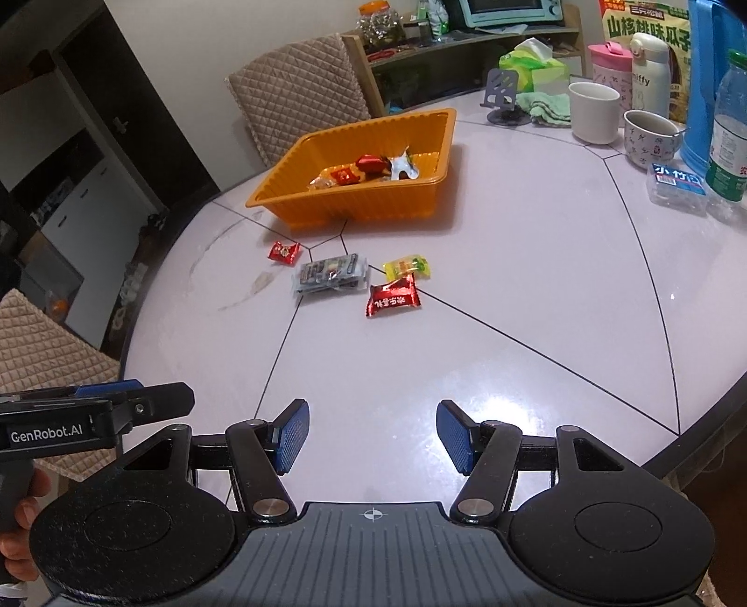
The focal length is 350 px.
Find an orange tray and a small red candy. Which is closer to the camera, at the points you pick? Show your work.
Orange tray: pixel (426, 133), depth ≈ 48.2 cm
Small red candy: pixel (398, 293), depth ≈ 34.1 cm
Comparison: 34.1 < 48.2
Closer: small red candy
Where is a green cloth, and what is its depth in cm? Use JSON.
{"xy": [548, 110], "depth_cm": 45.4}
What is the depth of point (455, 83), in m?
1.263
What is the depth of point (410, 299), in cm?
33.5
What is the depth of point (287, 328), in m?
0.380
